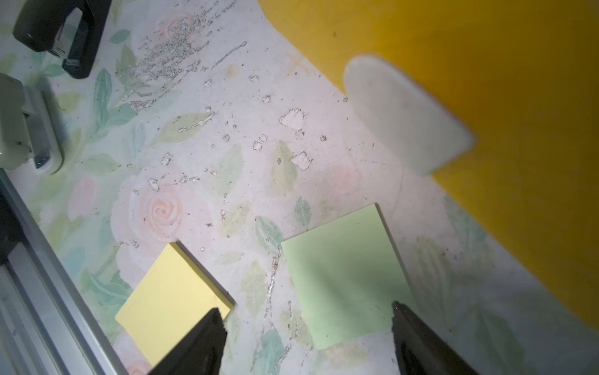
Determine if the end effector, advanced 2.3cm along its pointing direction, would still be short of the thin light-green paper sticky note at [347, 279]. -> Yes.
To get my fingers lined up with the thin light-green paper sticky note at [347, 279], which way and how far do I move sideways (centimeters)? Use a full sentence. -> For the fingers to line up with the thin light-green paper sticky note at [347, 279], the hand should shift 2.8cm right.
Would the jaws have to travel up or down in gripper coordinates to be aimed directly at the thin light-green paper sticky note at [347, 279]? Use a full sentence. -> In the gripper frame, the vertical direction toward the thin light-green paper sticky note at [347, 279] is down.
